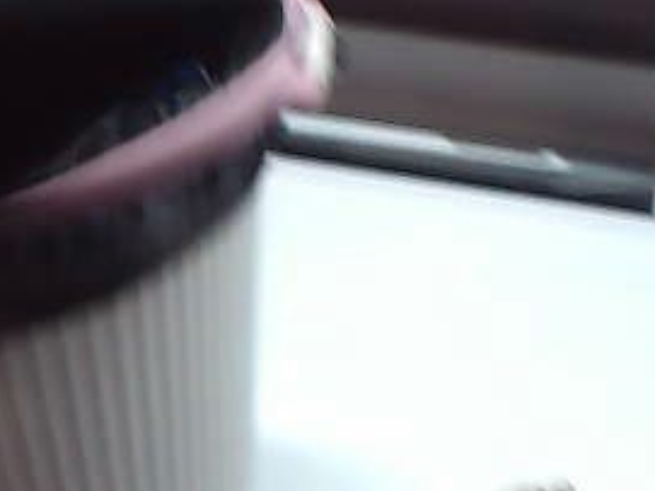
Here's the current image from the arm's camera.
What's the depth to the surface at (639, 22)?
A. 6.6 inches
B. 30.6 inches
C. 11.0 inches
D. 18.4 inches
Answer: B
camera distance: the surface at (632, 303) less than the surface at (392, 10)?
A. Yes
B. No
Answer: A
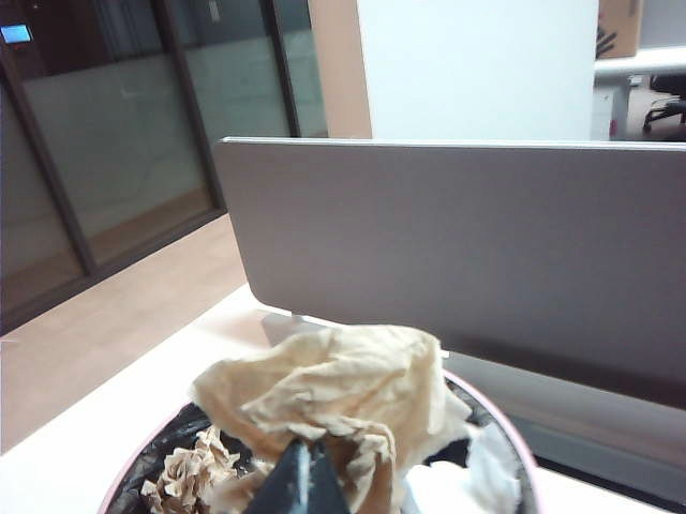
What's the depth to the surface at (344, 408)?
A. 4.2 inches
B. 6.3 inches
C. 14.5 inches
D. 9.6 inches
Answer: A
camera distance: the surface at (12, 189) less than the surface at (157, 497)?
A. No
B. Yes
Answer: A
